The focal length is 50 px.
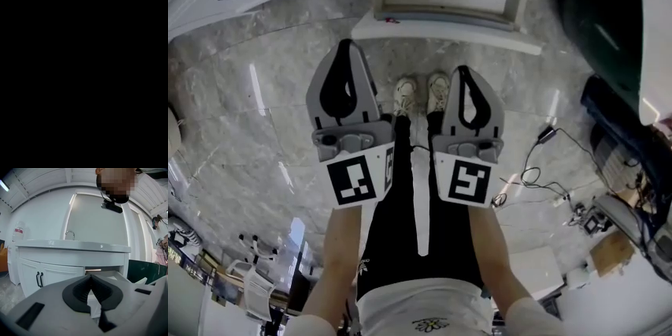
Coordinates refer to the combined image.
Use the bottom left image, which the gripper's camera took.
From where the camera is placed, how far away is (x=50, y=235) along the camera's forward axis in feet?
2.510

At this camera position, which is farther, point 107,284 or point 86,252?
point 86,252

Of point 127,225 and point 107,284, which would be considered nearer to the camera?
point 107,284

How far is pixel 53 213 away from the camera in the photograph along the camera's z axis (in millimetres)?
787

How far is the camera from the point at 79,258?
10.99 inches

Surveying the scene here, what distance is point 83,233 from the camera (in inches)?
37.02

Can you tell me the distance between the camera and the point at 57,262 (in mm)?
276

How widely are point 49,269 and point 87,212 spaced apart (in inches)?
50.14

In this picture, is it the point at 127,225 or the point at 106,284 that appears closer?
the point at 106,284

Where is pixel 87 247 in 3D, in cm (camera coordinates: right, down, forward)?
(1.7, -2.2, 26.7)

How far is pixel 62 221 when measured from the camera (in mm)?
780

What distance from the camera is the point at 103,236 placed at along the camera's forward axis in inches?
37.09

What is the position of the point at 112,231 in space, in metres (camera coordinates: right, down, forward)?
(0.626, -0.459, 0.949)

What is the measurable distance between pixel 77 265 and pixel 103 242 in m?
0.833

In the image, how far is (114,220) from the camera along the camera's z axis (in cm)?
96.4

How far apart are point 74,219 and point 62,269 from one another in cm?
105.5

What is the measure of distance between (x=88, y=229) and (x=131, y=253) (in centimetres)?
115.2
